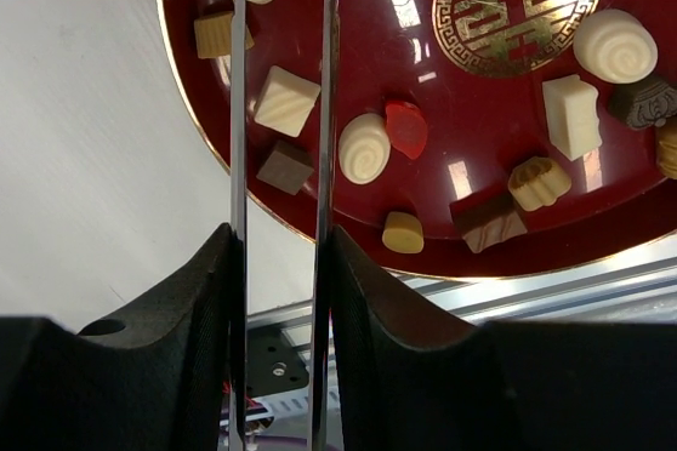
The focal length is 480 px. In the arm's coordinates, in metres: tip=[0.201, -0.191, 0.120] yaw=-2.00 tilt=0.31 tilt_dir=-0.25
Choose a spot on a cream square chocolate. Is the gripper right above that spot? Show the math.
Cream square chocolate: pixel (286, 100)
Spot straight below the gripper: (292, 111)
Error right in the picture ~ -0.002 m
Error up in the picture ~ 0.005 m
Picture right, in the arm's axes = (cos(yaw), sin(yaw)) = (cos(-2.00), sin(-2.00)) = (-0.416, -0.909)
Picture up, in the arm's axes = (-sin(yaw), cos(yaw)) = (0.909, -0.416)
Move = error right * picture right + error up * picture up = -0.002 * (-0.416, -0.909) + 0.005 * (0.909, -0.416) = (0.005, 0.000) m
Target = tip + move = (0.201, -0.191) + (0.005, 0.000) = (0.206, -0.191) m
Distance to move = sqrt(0.005**2 + 0.000**2) = 0.005 m
Lined up (within 0.02 m)? 0.005 < 0.02, so yes
